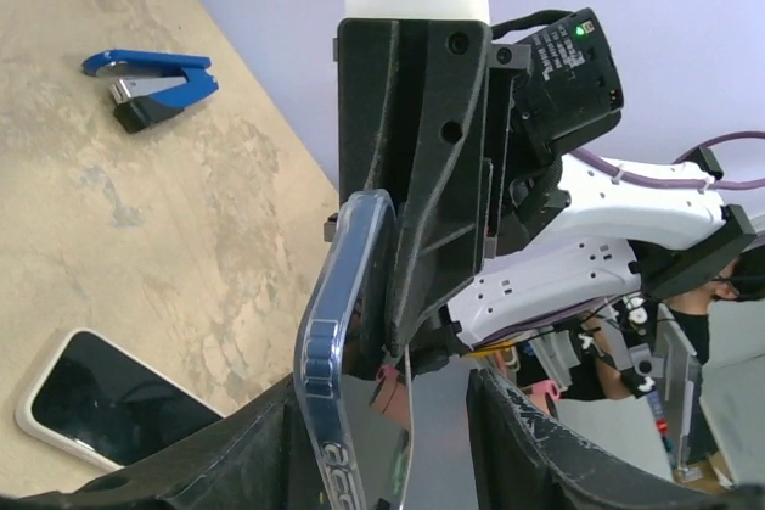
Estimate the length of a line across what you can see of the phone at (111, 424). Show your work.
Physical size: about 7.2 cm
Endpoints: (88, 460), (148, 367)
Apparent size = sqrt((148 - 88)^2 + (460 - 367)^2) = 111 px
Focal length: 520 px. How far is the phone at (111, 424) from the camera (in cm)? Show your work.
Depth = focal length * physical size / apparent size = 520 * 7.2 / 111 = 33.7 cm
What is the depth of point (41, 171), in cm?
37.0
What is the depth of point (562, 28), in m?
0.259
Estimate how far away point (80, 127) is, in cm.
41.4
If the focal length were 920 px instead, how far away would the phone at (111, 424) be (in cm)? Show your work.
Depth = focal length * physical size / apparent size = 920 * 7.2 / 111 = 59.7 cm
